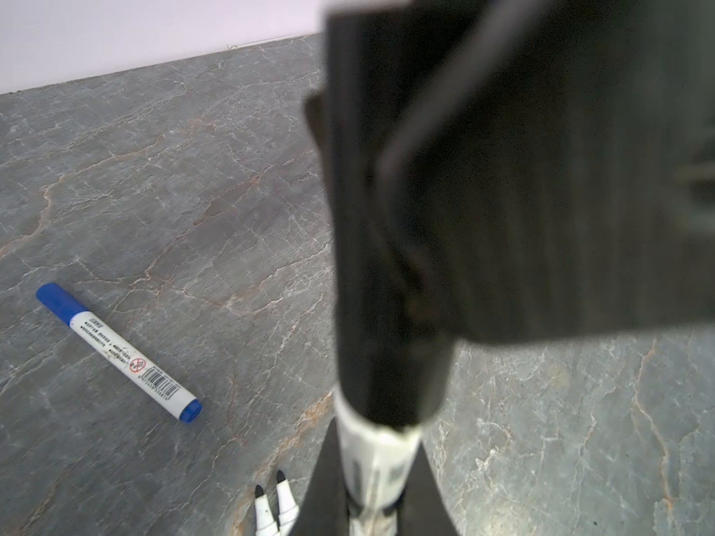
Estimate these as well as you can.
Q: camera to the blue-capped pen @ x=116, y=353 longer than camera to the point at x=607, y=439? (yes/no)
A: no
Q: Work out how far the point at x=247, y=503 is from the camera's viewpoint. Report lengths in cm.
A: 18.5 cm
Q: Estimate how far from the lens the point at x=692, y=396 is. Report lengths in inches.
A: 10.5 in
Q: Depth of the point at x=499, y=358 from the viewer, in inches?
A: 10.0 in
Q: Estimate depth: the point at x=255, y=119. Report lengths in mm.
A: 345 mm
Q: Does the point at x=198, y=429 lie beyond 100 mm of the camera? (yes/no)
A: yes
